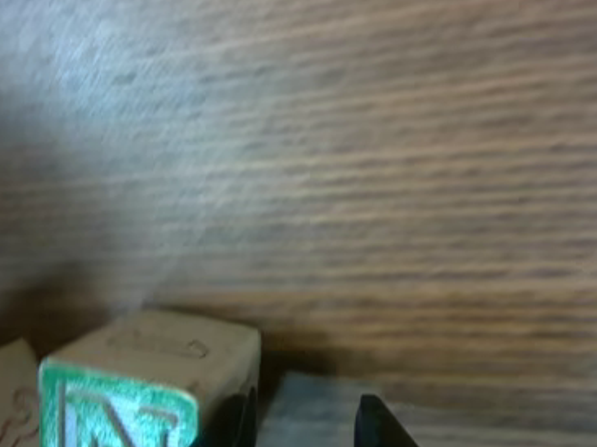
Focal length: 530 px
I'd like to know the vertical offset, gripper frame, from my fingers' line to the cube at 137,382. Measure in m. up: 0.012
Operator question: is the cube at 137,382 on the right of the gripper? Nope.
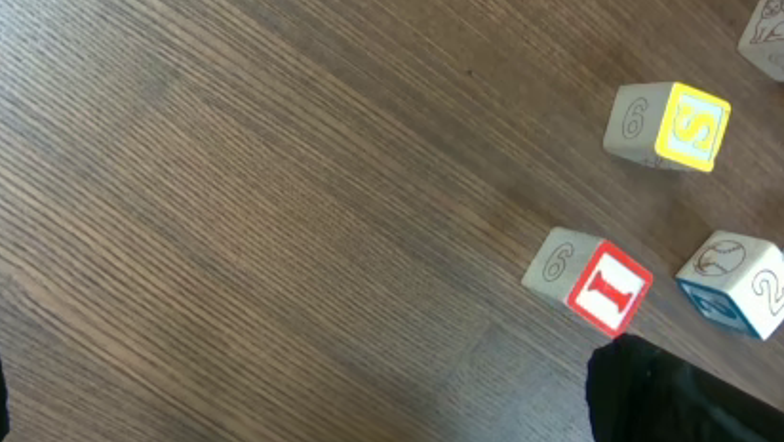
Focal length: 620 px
Operator question: is the pale cube at 744,288 on the right of the gripper? Yep.
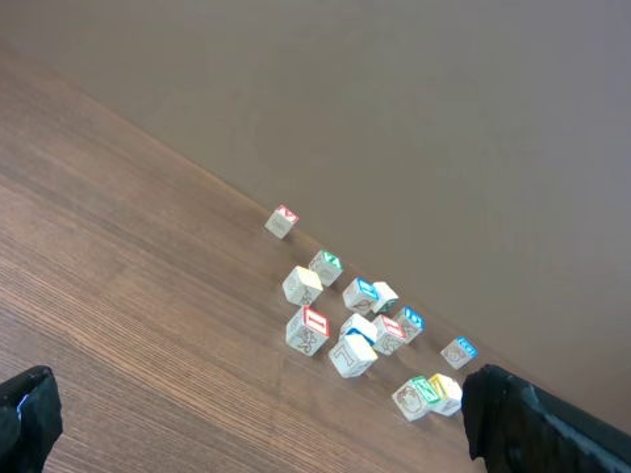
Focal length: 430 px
Operator question: is the cube at 308,327 on the right of the gripper? Yep.
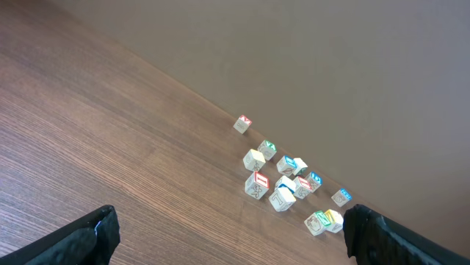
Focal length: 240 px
Operator question: is the cube at 257,183 on the right of the gripper? Yep.
